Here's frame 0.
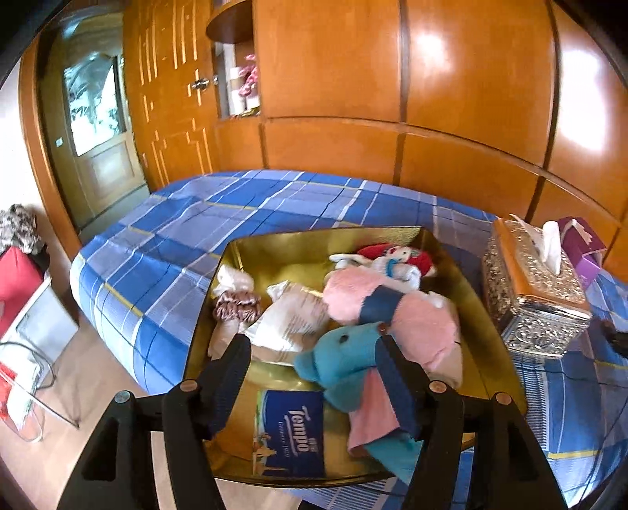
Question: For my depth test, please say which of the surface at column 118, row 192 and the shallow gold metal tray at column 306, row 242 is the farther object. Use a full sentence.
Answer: Of the surface at column 118, row 192 and the shallow gold metal tray at column 306, row 242, the one farther from the camera is the surface at column 118, row 192.

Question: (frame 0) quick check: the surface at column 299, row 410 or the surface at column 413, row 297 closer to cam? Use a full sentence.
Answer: Weighing the surface at column 299, row 410 against the surface at column 413, row 297 for camera distance, the nearer is the surface at column 299, row 410.

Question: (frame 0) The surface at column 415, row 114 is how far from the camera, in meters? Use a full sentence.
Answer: The surface at column 415, row 114 sits 0.419 meters from the camera.

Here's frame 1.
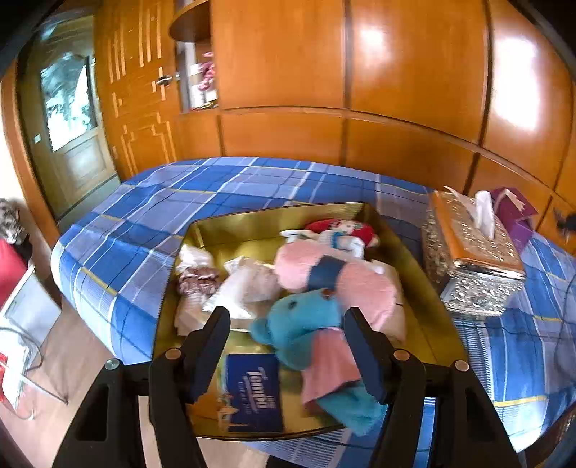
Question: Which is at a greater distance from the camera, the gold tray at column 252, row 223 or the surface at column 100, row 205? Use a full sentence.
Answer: Of the gold tray at column 252, row 223 and the surface at column 100, row 205, the one sitting further away is the surface at column 100, row 205.

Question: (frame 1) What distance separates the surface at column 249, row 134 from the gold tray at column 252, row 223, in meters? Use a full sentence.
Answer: The Euclidean distance from the surface at column 249, row 134 to the gold tray at column 252, row 223 measures 0.416 meters.

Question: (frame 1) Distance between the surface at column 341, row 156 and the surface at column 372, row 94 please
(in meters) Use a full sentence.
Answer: As the crow flies, the surface at column 341, row 156 to the surface at column 372, row 94 is 0.196 meters.

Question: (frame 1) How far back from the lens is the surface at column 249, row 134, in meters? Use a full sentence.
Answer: The surface at column 249, row 134 appears at a camera distance of 0.593 meters.

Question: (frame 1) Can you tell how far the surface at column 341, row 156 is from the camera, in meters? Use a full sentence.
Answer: The depth of the surface at column 341, row 156 is 0.553 meters.

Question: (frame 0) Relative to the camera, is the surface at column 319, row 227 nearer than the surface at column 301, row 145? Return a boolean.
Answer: True

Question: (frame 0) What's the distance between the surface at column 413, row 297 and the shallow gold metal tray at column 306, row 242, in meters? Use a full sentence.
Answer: The straight-line distance between the surface at column 413, row 297 and the shallow gold metal tray at column 306, row 242 is 0.171 meters.

